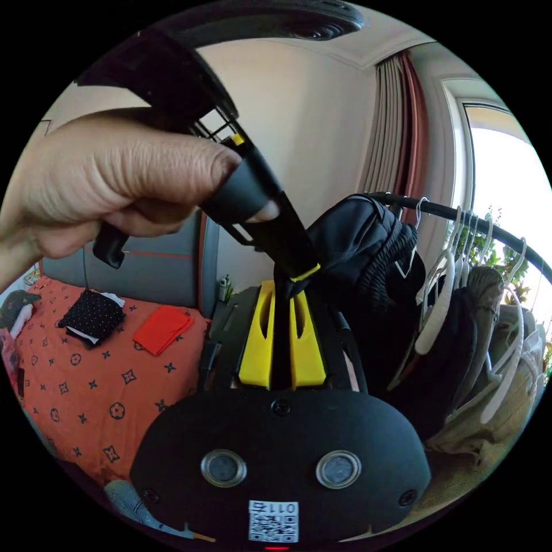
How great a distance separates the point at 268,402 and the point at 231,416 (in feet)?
0.044

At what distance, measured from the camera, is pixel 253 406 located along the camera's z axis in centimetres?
4.4

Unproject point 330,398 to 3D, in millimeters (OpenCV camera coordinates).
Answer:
(19, 40, 46)

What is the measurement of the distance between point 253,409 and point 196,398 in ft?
0.068

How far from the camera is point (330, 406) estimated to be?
4.3 centimetres

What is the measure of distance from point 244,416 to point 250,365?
24 millimetres

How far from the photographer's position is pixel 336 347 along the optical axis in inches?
2.75

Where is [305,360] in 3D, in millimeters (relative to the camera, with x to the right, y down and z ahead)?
(12, 35, 66)

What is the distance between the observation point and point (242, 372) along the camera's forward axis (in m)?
0.060

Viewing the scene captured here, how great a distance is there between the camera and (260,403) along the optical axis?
0.148 ft

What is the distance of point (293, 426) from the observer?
0.125 feet

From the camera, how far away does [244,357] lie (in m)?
0.066

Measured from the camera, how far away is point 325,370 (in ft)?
0.200

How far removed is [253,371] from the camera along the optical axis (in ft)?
0.201

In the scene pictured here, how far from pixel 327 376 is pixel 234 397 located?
1.48 inches

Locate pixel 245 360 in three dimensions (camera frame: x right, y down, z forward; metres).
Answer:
(-0.014, 0.034, 0.065)
